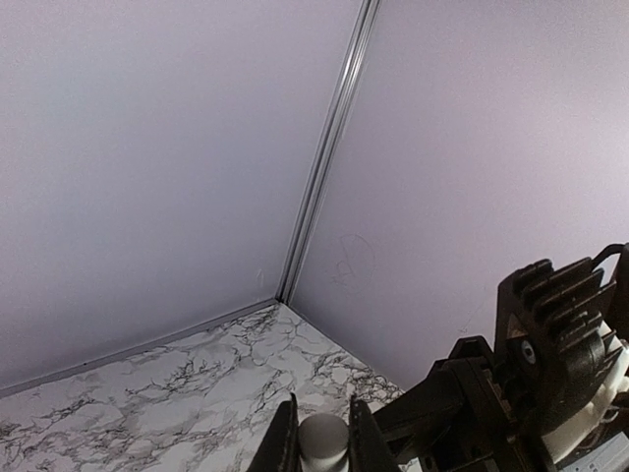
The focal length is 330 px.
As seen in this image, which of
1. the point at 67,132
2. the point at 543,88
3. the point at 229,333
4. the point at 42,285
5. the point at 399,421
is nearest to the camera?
the point at 399,421

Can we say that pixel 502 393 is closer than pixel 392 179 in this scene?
Yes

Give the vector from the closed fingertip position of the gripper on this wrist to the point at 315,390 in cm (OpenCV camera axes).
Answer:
(-1.0, 23.9, 51.9)

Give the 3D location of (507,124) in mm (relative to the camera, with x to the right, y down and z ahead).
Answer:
(346, -218, 521)

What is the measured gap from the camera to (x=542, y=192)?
19.76 inches

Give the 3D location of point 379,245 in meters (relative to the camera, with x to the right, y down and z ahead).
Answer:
(0.131, 0.006, 0.725)

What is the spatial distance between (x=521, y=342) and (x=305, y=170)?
719 millimetres

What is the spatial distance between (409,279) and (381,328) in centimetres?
14.2

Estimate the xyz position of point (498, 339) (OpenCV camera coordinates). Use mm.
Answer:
(56, 31, 92)

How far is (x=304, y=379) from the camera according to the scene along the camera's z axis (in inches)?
24.95

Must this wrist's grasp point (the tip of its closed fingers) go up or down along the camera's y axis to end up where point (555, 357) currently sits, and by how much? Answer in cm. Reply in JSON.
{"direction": "up", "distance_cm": 2.8}

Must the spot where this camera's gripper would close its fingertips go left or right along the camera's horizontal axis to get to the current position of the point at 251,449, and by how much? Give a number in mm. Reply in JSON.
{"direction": "left", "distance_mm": 112}

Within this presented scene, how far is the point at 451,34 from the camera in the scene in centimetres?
54.9

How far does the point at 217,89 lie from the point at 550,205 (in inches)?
24.09

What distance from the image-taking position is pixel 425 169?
2.093 feet

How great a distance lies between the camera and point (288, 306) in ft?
2.98

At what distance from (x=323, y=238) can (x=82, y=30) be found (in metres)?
0.67

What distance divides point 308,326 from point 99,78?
0.68 m

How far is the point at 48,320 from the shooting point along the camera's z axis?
1.341 feet

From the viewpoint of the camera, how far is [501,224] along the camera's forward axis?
558 millimetres

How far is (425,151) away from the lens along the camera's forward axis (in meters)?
0.63

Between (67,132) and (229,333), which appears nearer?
(67,132)

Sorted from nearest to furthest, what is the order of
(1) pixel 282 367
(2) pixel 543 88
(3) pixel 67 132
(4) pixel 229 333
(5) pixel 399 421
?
1. (5) pixel 399 421
2. (3) pixel 67 132
3. (2) pixel 543 88
4. (1) pixel 282 367
5. (4) pixel 229 333

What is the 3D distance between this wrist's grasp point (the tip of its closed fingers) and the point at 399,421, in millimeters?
43

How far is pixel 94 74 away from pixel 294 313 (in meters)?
0.74

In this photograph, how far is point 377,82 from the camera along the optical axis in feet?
2.19

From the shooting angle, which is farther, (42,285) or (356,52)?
(356,52)
